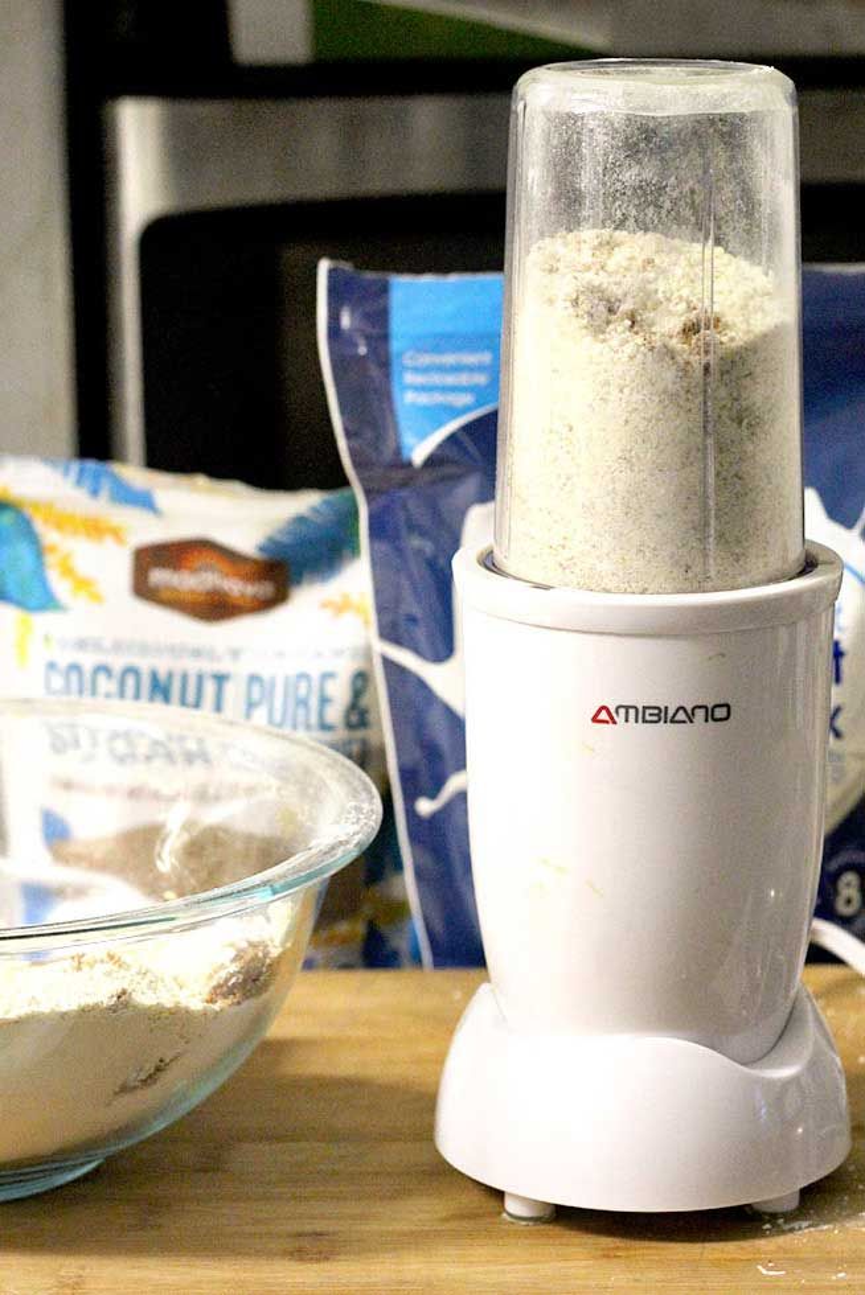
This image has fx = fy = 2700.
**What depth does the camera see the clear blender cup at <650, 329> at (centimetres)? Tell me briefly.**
The camera sees the clear blender cup at <650, 329> at a depth of 70.9 centimetres.

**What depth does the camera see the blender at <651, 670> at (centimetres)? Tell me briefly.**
The camera sees the blender at <651, 670> at a depth of 71.7 centimetres.

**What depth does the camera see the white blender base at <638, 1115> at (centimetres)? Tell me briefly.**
The camera sees the white blender base at <638, 1115> at a depth of 74.5 centimetres.

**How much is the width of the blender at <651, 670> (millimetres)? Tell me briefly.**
Side to side, the width of the blender at <651, 670> is about 96 millimetres.

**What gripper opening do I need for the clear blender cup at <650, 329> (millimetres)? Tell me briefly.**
The true width of the clear blender cup at <650, 329> is 77 millimetres.

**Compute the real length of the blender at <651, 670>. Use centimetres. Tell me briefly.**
The true length of the blender at <651, 670>, not its pixel size, is 30.8 centimetres.

